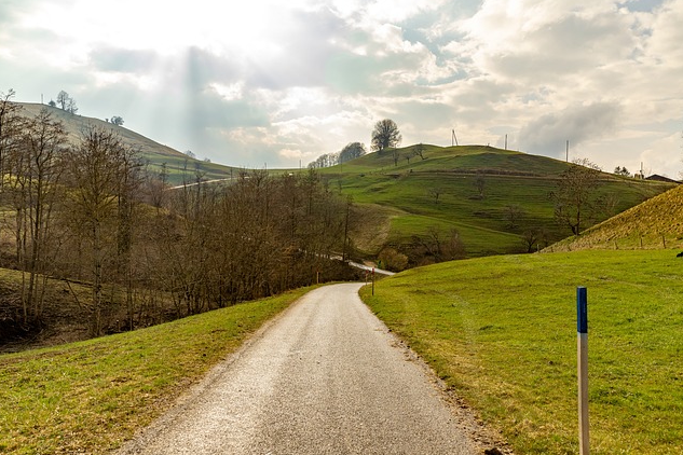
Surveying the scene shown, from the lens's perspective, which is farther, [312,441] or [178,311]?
[178,311]

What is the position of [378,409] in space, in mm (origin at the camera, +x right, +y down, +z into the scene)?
(819, 4070, 8784)

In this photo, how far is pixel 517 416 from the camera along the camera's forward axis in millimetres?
8491

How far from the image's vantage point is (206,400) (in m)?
9.30

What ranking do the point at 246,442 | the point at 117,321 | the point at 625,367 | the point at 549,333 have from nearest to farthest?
1. the point at 246,442
2. the point at 625,367
3. the point at 549,333
4. the point at 117,321

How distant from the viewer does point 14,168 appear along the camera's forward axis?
108 feet

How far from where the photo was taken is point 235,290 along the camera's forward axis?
145 ft

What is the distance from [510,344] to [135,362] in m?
13.9

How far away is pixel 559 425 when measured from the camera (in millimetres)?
8030

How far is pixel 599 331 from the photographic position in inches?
674

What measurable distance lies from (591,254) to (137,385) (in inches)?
1799

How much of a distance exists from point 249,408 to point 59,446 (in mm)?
3453

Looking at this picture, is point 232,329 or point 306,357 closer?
point 306,357

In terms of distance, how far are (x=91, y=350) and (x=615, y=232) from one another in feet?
195

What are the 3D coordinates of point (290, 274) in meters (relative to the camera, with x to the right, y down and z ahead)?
(-7.63, 7.08, 59.02)

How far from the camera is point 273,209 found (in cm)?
5792

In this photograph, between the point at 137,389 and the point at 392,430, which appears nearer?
the point at 392,430

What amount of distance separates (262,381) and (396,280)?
136 ft

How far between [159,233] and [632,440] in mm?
44655

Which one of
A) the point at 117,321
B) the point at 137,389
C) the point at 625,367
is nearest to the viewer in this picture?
the point at 137,389

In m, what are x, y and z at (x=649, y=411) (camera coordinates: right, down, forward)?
(7.16, 4.29, 9.14)

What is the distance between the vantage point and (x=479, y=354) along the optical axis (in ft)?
47.8

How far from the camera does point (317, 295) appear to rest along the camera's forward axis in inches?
1508
